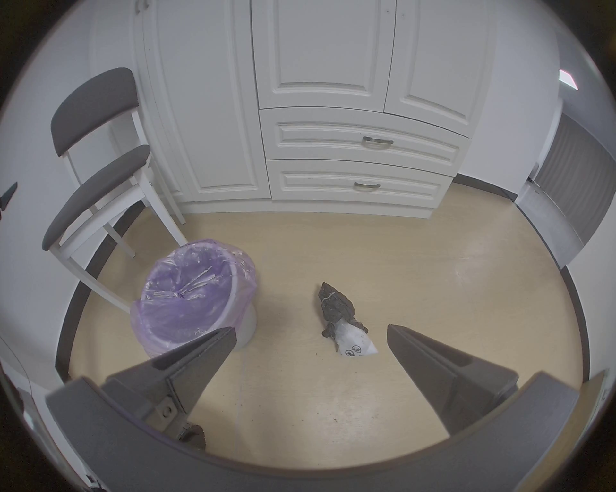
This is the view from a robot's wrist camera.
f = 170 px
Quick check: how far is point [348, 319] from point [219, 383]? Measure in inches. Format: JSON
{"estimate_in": 15.5}

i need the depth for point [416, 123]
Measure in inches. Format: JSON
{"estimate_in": 16.5}

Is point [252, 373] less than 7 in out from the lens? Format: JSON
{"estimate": false}

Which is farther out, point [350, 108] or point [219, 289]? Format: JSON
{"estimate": "point [350, 108]"}

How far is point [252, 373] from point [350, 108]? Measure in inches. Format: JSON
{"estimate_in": 32.2}

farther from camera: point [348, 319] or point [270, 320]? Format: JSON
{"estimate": "point [270, 320]"}

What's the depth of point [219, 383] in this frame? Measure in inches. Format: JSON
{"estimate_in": 13.3}

